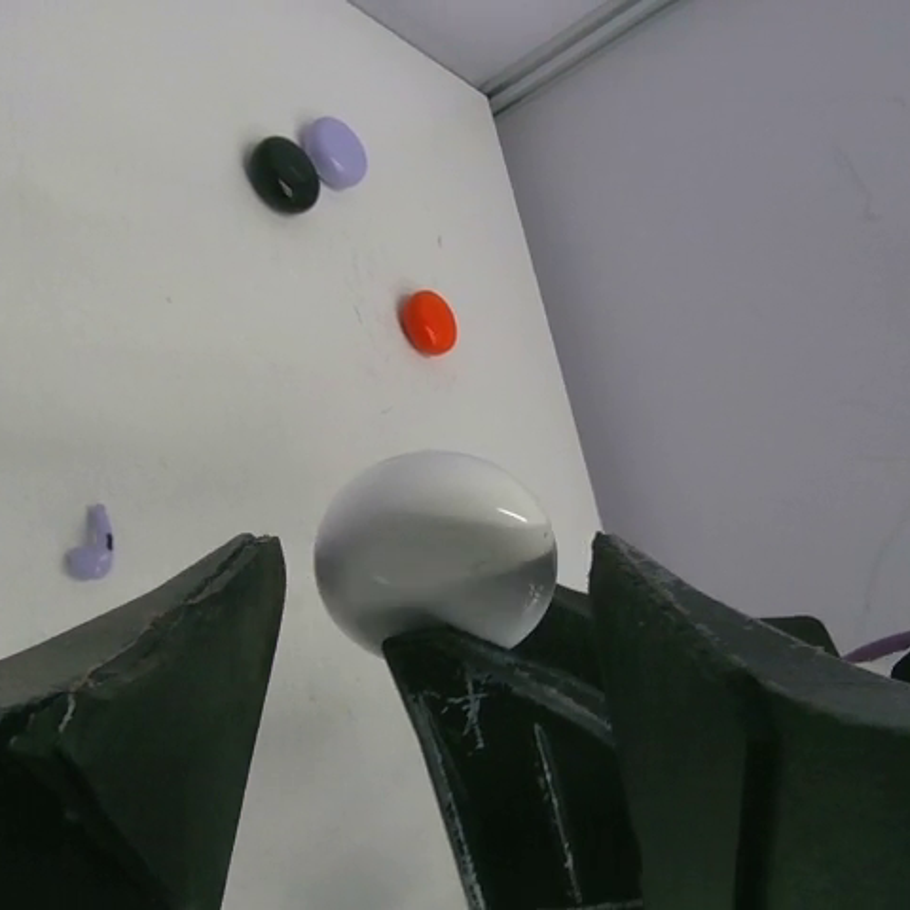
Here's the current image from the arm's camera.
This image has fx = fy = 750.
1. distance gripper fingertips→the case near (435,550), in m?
About 0.013m.
